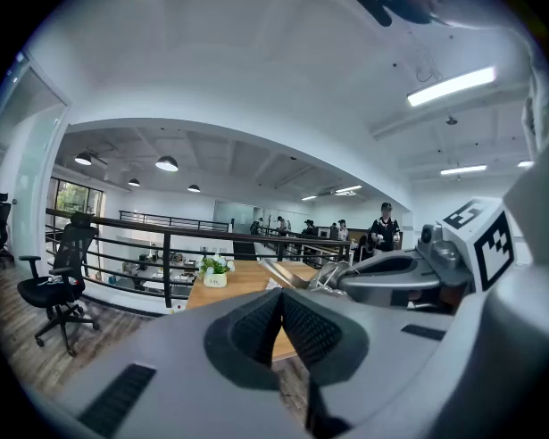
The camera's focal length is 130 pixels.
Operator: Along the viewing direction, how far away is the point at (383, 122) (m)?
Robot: approximately 1.99 m
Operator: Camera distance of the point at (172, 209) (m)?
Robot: approximately 5.13 m
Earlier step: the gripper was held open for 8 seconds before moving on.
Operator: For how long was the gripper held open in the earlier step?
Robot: 8 seconds
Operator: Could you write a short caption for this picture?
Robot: A fisheye view past a robot gripper shows a bright, open office with a railing overlooking a lower floor.
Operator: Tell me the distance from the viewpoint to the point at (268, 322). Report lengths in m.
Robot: approximately 0.08 m
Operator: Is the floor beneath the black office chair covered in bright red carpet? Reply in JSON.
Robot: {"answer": false}
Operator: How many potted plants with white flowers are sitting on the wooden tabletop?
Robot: Just one
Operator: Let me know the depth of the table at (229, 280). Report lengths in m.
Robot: approximately 0.75 m
